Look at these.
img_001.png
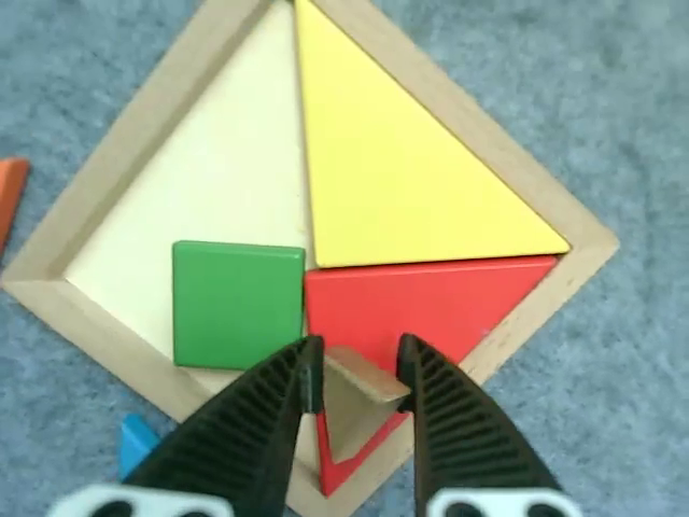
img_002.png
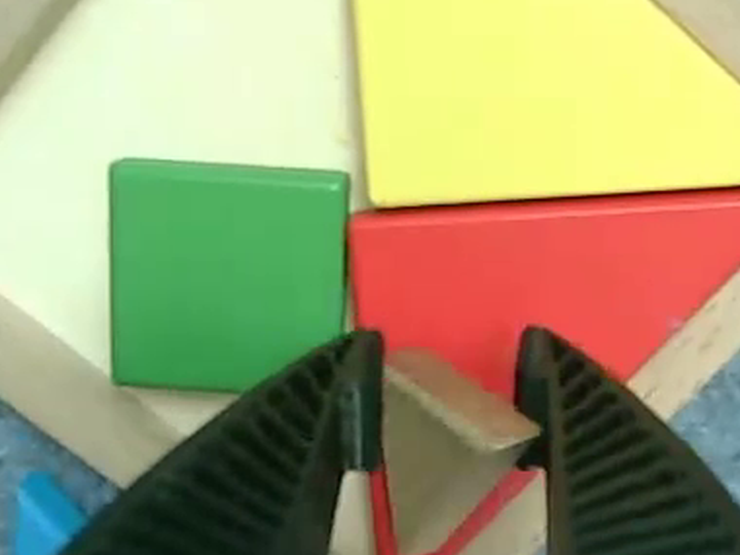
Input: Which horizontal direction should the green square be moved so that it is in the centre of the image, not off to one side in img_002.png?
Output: right
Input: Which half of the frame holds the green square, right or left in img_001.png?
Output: left
